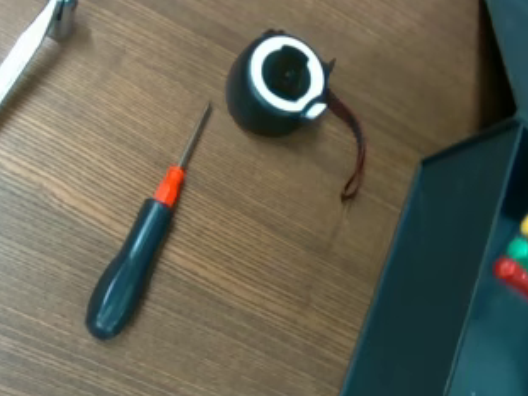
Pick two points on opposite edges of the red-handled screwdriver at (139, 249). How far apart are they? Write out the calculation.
Real span: about 14.8 cm
Edge pixels: (97, 335), (212, 105)
Apparent span = sqrt((212 - 97)^2 + (335 - 105)^2) = 257 px
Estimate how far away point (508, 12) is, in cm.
39.3
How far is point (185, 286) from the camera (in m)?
0.30
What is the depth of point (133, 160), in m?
0.31
